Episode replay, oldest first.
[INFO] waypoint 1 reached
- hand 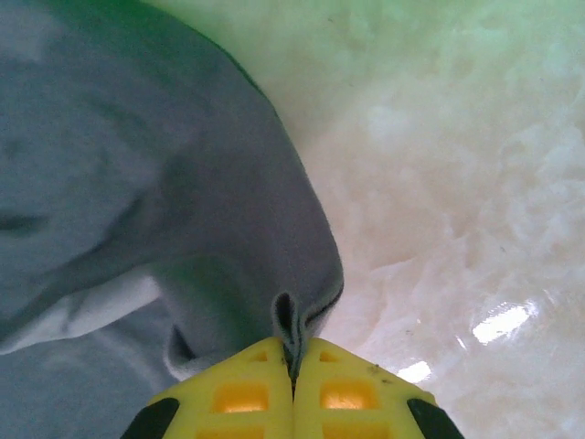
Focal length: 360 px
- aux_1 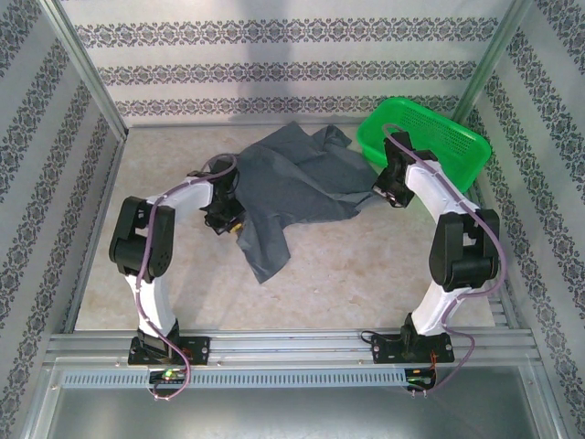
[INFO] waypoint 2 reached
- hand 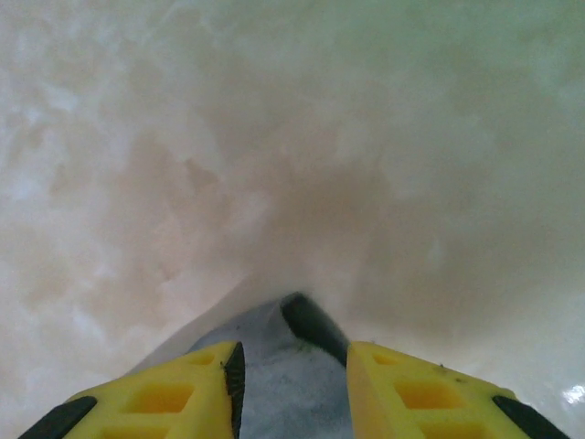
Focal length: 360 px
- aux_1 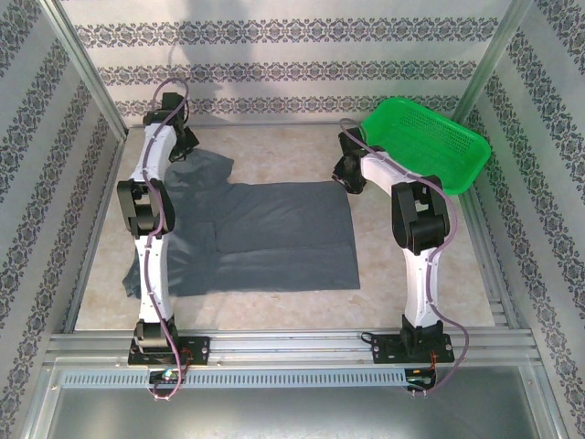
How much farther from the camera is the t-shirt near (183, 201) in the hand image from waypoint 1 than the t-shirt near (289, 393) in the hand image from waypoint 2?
0.072 metres

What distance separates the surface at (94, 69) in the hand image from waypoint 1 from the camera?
about 0.179 metres

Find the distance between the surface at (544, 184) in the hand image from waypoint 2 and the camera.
about 0.086 metres

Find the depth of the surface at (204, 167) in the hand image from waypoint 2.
about 0.111 metres

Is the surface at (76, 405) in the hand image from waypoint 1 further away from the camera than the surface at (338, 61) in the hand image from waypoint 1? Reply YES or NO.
YES

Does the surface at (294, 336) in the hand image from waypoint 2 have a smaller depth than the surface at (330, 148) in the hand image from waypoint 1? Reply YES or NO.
YES

